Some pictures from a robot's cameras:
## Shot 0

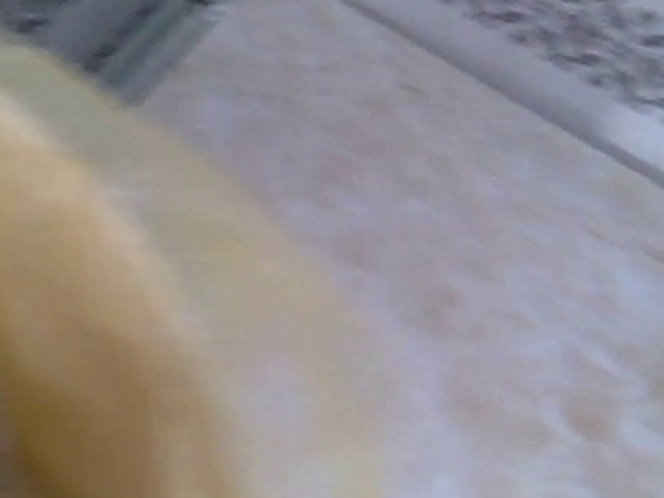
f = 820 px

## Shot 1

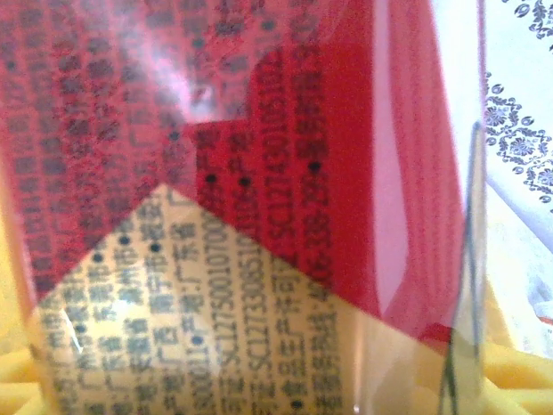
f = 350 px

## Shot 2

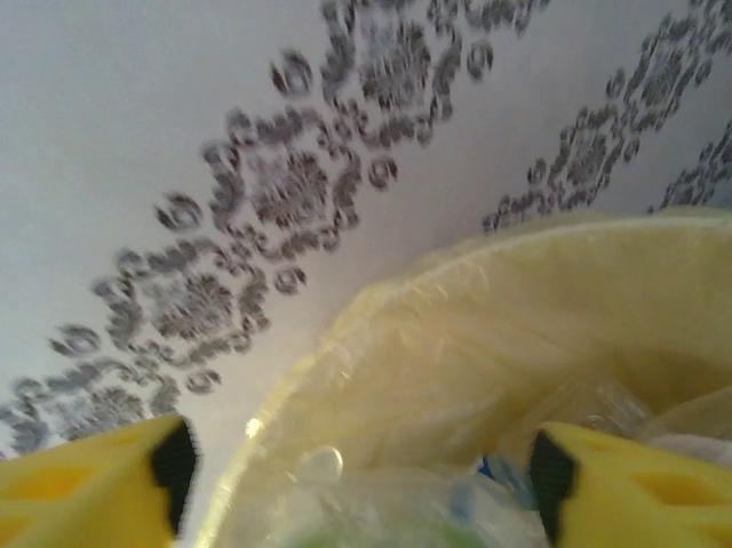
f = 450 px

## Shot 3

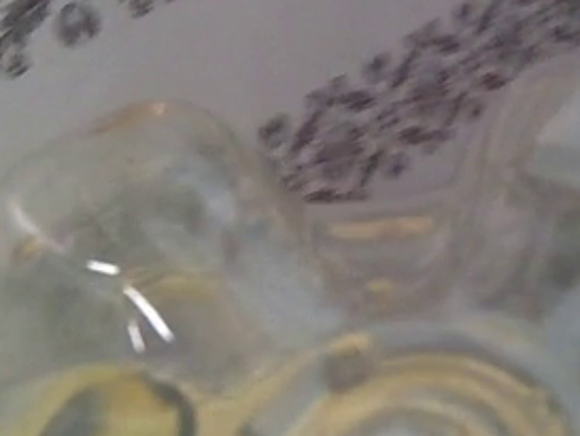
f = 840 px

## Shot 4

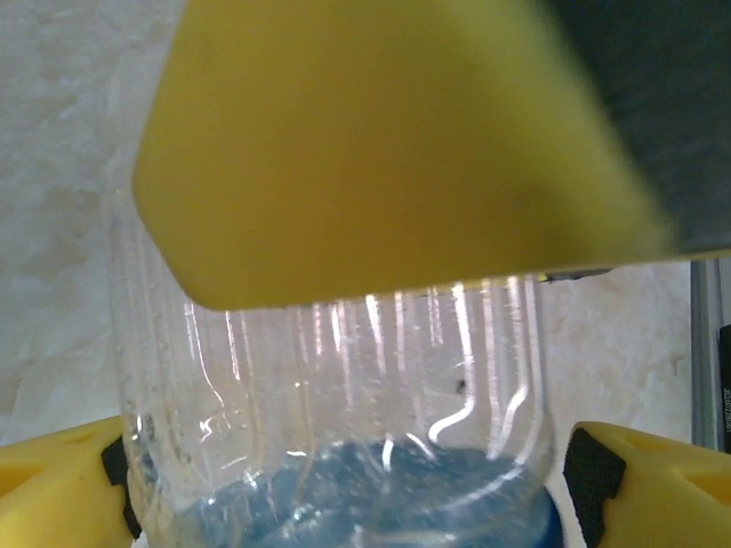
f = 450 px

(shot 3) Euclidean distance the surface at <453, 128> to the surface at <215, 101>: 15 centimeters
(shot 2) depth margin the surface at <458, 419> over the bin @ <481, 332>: 5 centimeters
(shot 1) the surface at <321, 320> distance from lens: 5 centimeters
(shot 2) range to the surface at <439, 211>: 22 centimeters
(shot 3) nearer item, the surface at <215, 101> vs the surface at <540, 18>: the surface at <215, 101>
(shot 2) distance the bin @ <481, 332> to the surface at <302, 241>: 8 centimeters
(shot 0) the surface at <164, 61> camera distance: 57 centimeters
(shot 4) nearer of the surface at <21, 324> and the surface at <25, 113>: the surface at <21, 324>
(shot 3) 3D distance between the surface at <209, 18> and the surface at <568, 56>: 25 centimeters
